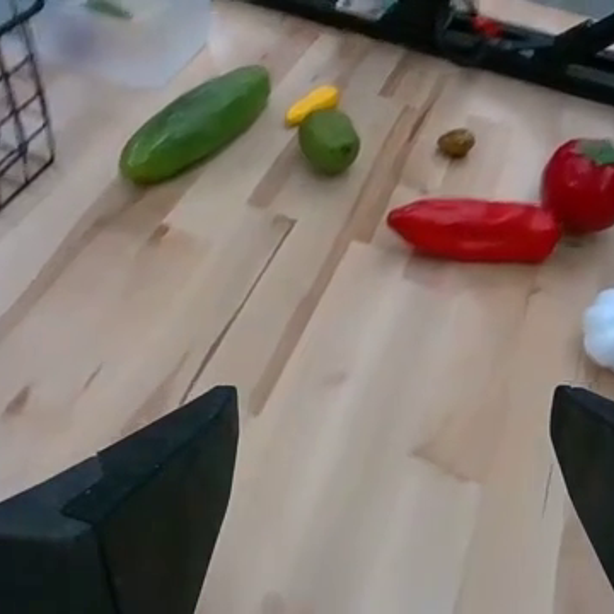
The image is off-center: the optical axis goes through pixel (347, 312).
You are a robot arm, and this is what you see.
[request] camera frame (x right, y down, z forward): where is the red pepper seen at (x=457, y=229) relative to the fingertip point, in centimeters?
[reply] (6.7, -7.7, 27.8)
